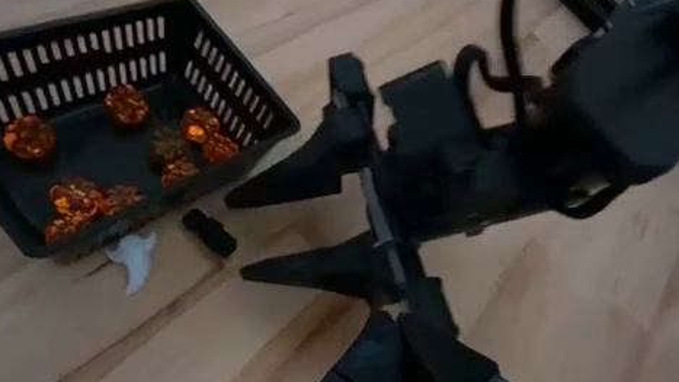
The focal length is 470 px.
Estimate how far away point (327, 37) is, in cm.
40.3
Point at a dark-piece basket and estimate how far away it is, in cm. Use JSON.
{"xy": [44, 68], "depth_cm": 24.7}
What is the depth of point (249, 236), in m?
0.295
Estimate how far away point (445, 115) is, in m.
0.206
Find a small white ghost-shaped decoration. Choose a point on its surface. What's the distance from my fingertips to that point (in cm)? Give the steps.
Where the fingertips would meet: pixel (406, 338), depth ≈ 11.0 cm
Small white ghost-shaped decoration: pixel (131, 253), depth ≈ 25.9 cm
Forward = object depth - fingertip depth = 25.9 - 11.0 = 14.9 cm
Right of the fingertips ≈ -13.8 cm
Down from the fingertips ≈ -2.0 cm
Distance = √(forward² + right² + down²) = √(14.9² + (-13.8)² + (-2.0)²) = 20.4 cm
